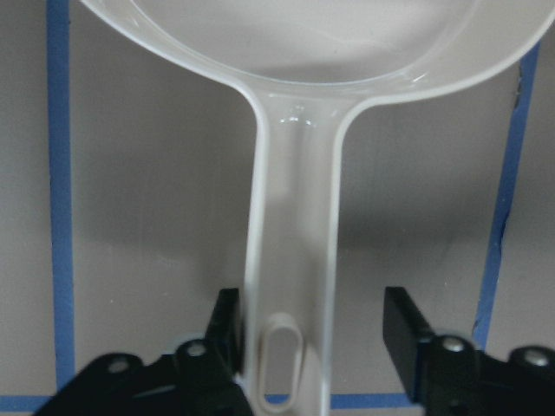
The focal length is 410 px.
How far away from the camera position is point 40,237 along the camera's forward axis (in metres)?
0.21

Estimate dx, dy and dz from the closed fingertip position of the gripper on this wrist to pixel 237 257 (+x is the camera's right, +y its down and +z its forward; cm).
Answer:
(-3.7, -1.1, 6.0)

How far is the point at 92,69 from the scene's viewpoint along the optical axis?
0.637 feet

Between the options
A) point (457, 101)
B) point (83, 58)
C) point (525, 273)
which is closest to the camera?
point (83, 58)

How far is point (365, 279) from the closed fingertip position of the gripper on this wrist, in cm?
7.8

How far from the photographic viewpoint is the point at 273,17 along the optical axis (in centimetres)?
19.3

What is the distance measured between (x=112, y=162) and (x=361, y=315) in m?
0.16

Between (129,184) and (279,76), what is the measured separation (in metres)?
0.09

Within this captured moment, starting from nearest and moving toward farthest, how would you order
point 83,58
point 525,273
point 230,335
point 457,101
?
1. point 230,335
2. point 83,58
3. point 457,101
4. point 525,273

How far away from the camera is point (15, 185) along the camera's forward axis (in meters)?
0.20

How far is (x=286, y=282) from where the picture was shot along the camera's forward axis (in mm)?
156

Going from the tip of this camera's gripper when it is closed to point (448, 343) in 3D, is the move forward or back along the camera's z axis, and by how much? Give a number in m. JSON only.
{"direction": "back", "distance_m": 0.050}

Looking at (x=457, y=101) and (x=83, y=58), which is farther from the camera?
(x=457, y=101)

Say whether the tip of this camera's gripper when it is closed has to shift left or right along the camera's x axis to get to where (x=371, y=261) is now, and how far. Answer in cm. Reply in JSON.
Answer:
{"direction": "right", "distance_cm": 3.7}

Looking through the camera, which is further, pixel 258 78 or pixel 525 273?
pixel 525 273

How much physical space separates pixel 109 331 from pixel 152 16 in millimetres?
162

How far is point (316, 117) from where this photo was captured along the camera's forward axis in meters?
0.16

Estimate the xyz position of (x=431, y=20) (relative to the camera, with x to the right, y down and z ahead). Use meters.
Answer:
(0.073, -0.093, 0.202)

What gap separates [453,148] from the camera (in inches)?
8.71

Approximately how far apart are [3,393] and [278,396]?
0.493ft

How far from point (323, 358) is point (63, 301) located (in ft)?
0.47

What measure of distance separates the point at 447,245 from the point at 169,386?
0.596ft

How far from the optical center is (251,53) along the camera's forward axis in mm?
196

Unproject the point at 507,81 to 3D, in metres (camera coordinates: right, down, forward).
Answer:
(0.121, -0.068, 0.218)

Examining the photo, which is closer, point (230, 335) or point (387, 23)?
point (230, 335)

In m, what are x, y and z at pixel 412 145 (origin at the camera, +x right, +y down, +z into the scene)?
(0.069, -0.033, 0.218)

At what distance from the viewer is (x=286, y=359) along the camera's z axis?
0.23 m
